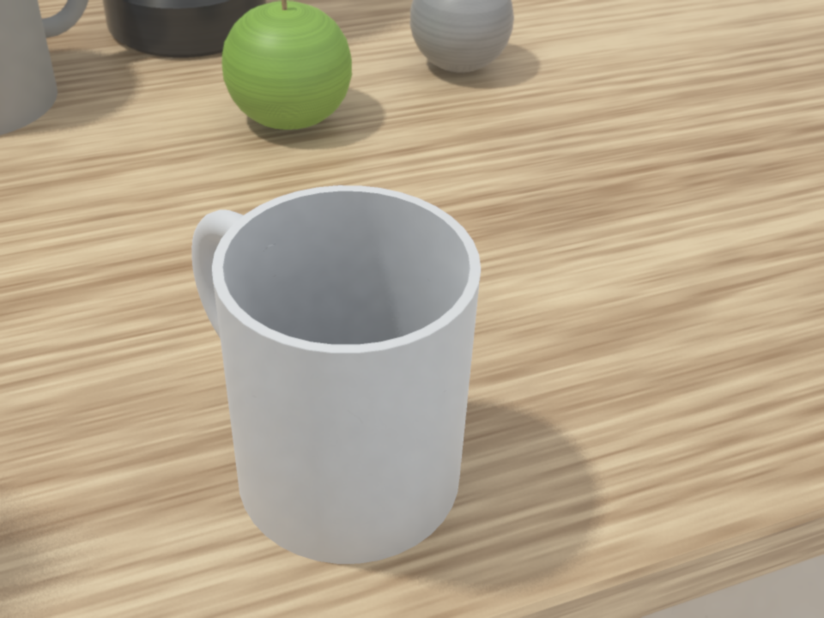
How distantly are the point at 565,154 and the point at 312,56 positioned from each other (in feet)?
0.437

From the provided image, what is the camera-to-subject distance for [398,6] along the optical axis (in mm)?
621

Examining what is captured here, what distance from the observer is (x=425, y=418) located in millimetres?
281

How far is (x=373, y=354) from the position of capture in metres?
0.256

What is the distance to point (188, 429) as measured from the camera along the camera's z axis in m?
0.354

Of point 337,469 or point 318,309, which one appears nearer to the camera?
point 337,469

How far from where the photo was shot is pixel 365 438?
27.6cm

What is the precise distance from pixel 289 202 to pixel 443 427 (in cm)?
8.2

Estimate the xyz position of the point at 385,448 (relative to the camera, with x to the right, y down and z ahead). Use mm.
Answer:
(-7, 39, 281)

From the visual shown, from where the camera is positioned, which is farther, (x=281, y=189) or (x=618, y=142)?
(x=618, y=142)

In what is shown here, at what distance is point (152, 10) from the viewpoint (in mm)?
539

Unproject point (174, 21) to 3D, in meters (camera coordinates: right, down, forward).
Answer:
(-0.129, -0.156, 0.543)

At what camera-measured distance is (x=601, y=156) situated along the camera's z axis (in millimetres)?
498

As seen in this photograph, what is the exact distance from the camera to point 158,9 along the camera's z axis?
1.766 ft

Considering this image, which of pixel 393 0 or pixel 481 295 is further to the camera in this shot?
pixel 393 0

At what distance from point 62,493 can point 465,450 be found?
5.37 inches

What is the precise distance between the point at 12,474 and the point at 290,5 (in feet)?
0.851
